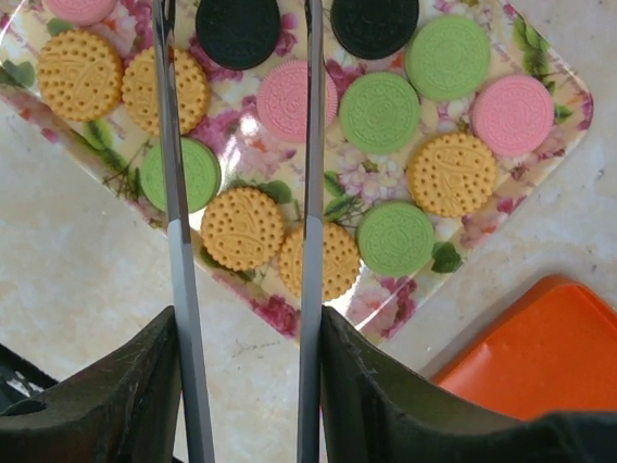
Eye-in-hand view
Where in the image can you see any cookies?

(378, 112)

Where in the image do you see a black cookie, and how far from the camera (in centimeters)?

(237, 25), 24.7 cm

